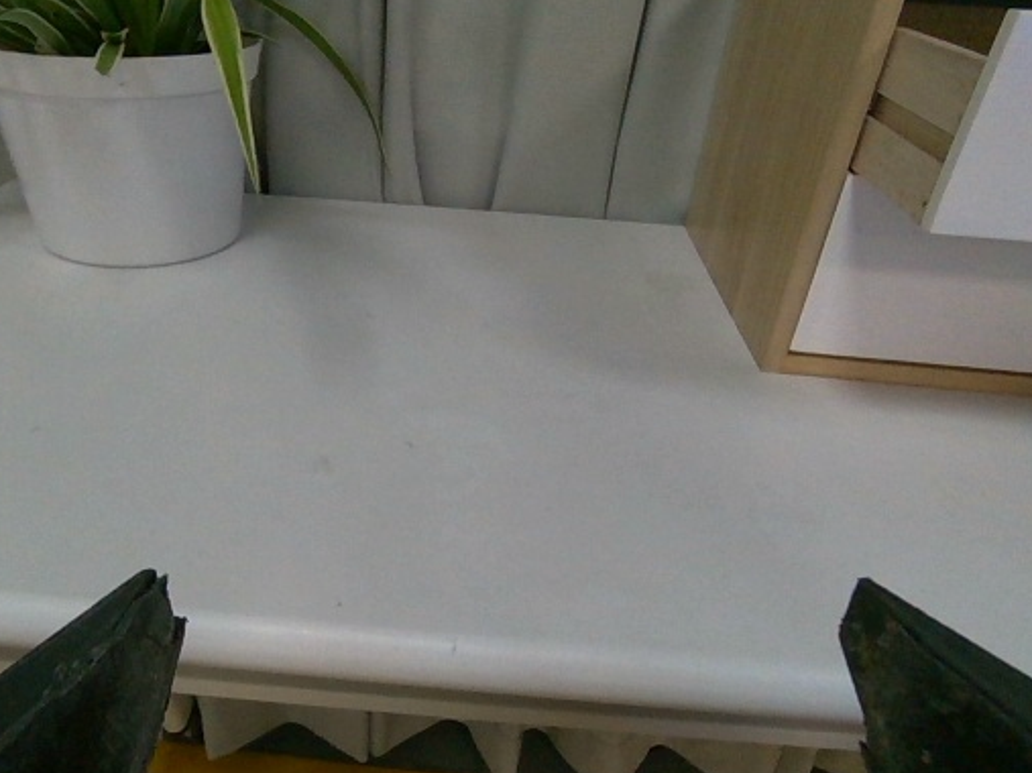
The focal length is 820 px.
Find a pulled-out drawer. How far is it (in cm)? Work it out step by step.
Location: (1016, 145)
Endpoints: (964, 47), (964, 234)
Span in pixels = 234 - 47 = 187 px
Actual span ≈ 7.1 cm
Depth = focal length · actual span / span in pixels = 820 · 7.1 / 187 = 31.1 cm
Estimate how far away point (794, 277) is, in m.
0.437
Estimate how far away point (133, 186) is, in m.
0.501
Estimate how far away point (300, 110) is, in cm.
63.5
